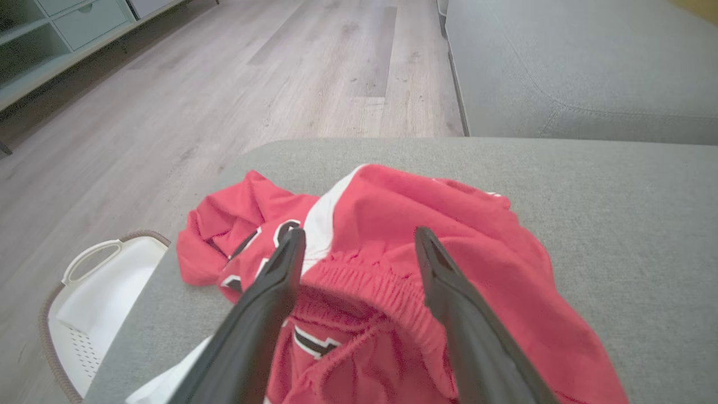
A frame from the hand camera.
Q1. which is deeper point (298, 330) or point (404, 69)
A1. point (404, 69)

Q2. How far does point (154, 291) lie from the point of view of this shot?
A2. I'd say 23.4cm.

Q3. For this image, determine the depth of point (368, 389).
A3. Close to 13.8cm.

